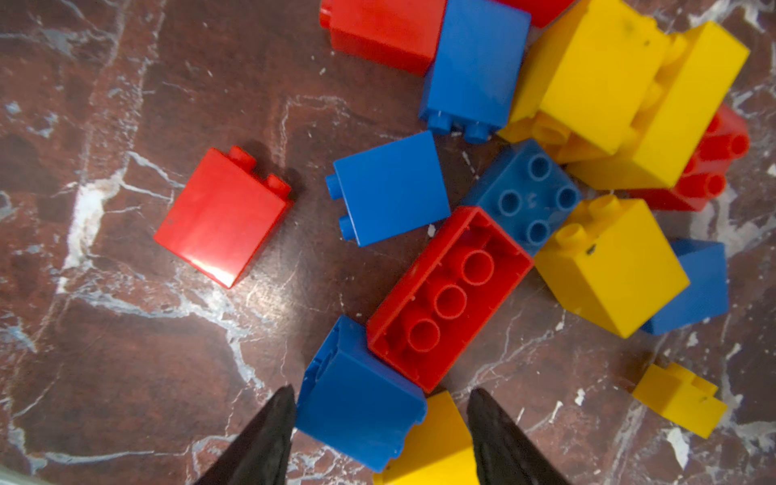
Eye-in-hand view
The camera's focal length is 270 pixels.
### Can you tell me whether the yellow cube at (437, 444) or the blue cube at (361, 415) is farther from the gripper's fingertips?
the yellow cube

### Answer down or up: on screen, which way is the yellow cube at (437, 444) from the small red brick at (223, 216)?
down

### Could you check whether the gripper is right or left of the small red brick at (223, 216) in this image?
right

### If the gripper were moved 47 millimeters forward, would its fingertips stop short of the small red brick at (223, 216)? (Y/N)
N

